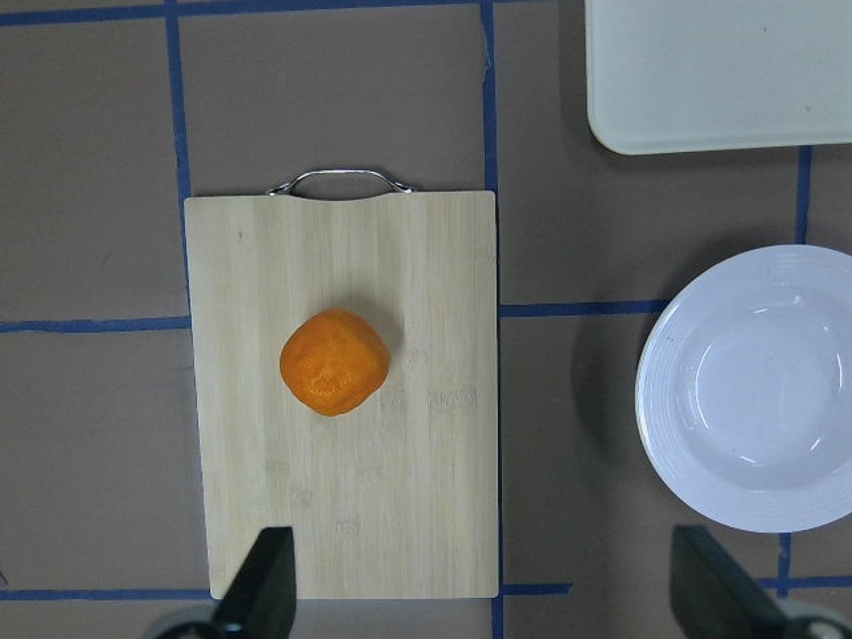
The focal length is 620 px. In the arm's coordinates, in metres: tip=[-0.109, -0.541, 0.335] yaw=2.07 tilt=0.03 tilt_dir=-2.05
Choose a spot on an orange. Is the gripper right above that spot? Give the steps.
Orange: at (336, 360)
Spot straight below the gripper: (456, 357)
Gap right in the picture ≈ -0.083 m
Gap up in the picture ≈ 0.010 m
Picture right, in the arm's axes = (cos(yaw), sin(yaw)) = (cos(2.07), sin(2.07)) = (-0.479, 0.878)
Picture up, in the arm's axes = (-sin(yaw), cos(yaw)) = (-0.878, -0.479)
Move = gap right × picture right + gap up × picture up = -0.083 × (-0.479, 0.878) + 0.010 × (-0.878, -0.479) = (0.031, -0.078) m
Target = tip + move = (-0.109, -0.541) + (0.031, -0.078) = (-0.078, -0.619) m
Distance to move = √(0.031² + (-0.078)²) = 0.084 m
Lined up (within 0.02 m)? 0.084 ≥ 0.02, so no
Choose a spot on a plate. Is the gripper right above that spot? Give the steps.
Plate: at (743, 382)
Spot straight below the gripper: (456, 357)
Gap right in the picture ≈ 0.228 m
Gap up in the picture ≈ -0.024 m
Picture right, in the arm's axes = (cos(yaw), sin(yaw)) = (cos(2.07), sin(2.07)) = (-0.479, 0.878)
Picture up, in the arm's axes = (-sin(yaw), cos(yaw)) = (-0.878, -0.479)
Move = gap right × picture right + gap up × picture up = 0.228 × (-0.479, 0.878) + (-0.024) × (-0.878, -0.479) = (-0.088, 0.212) m
Target = tip + move = (-0.109, -0.541) + (-0.088, 0.212) = (-0.197, -0.329) m
Distance to move = √((-0.088)² + 0.212²) = 0.230 m
Lined up (within 0.02 m)? 0.230 ≥ 0.02, so no
